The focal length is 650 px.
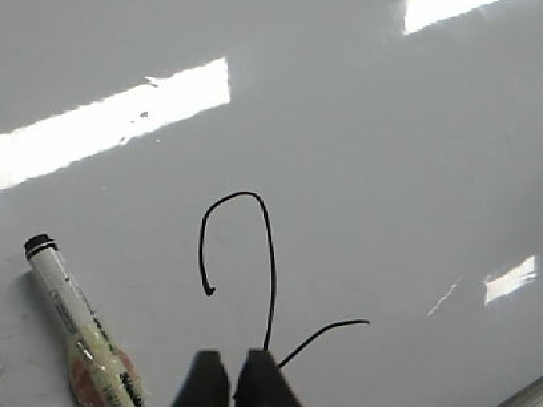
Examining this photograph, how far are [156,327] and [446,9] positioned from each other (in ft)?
1.079

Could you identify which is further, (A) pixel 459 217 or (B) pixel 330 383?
(A) pixel 459 217

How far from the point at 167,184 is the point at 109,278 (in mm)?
64

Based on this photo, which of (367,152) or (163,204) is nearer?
(163,204)

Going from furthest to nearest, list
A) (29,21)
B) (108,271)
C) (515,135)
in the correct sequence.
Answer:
1. (515,135)
2. (29,21)
3. (108,271)

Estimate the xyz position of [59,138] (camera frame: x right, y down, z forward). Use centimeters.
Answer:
(-11.6, -3.5, 35.2)

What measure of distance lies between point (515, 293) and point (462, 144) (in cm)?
10.5

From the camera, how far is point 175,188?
0.366m

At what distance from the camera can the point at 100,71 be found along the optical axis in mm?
378

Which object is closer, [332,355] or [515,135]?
[332,355]

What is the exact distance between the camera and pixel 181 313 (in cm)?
33.9

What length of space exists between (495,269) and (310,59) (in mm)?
179

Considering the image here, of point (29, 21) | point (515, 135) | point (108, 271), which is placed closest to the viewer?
point (108, 271)

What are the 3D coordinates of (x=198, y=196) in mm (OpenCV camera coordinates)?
(-41, -4, 369)

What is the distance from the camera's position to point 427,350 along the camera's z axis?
0.381 metres

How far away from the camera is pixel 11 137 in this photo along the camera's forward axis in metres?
0.343

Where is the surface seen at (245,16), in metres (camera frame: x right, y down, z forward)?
(-0.017, -0.122, 0.432)

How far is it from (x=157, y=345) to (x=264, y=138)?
0.142 meters

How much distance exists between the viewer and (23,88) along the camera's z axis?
356 millimetres

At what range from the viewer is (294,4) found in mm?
451

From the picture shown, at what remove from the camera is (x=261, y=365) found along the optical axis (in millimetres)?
109

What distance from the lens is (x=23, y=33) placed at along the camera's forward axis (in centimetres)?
37.0

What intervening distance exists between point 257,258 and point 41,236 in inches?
4.65
